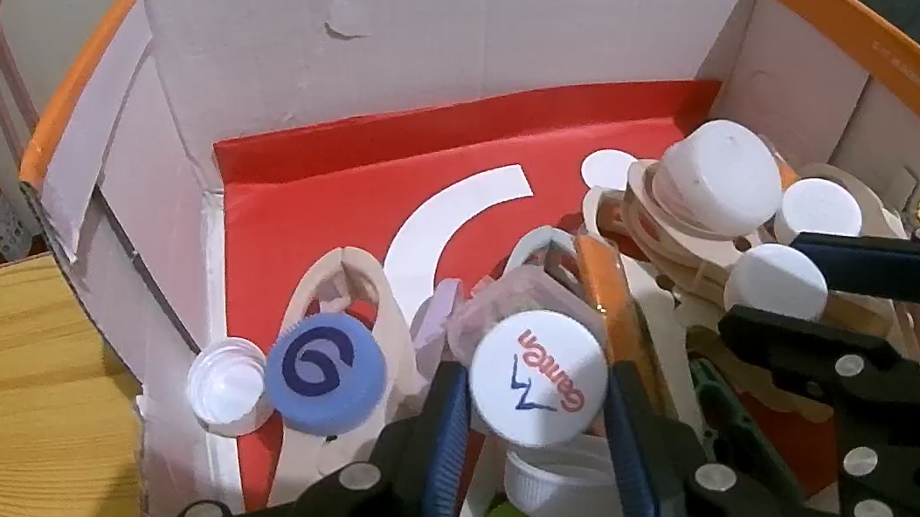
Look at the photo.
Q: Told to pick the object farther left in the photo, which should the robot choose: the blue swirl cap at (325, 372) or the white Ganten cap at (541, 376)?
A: the blue swirl cap
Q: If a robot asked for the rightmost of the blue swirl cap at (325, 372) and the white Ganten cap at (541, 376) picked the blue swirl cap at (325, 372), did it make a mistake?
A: yes
